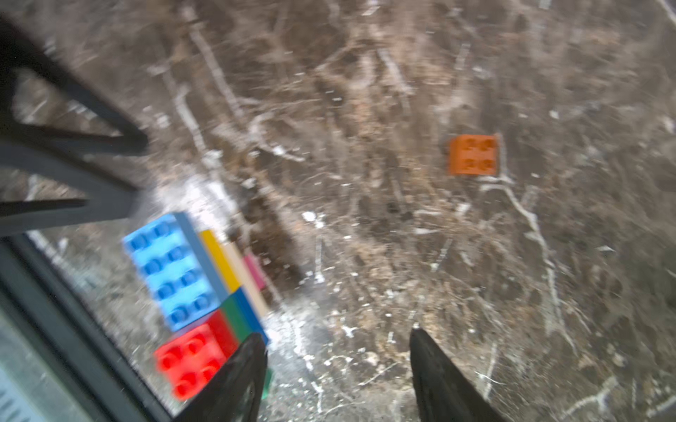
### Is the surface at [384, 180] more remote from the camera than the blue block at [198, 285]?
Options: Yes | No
Yes

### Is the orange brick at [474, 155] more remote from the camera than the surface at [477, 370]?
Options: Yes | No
No

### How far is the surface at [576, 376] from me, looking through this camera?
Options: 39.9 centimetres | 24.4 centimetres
24.4 centimetres

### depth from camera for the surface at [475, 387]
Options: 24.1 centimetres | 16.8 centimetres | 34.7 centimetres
24.1 centimetres

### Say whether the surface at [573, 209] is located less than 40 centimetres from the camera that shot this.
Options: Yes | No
Yes

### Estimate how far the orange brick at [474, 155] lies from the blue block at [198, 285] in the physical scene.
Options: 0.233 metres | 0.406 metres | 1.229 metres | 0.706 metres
0.233 metres

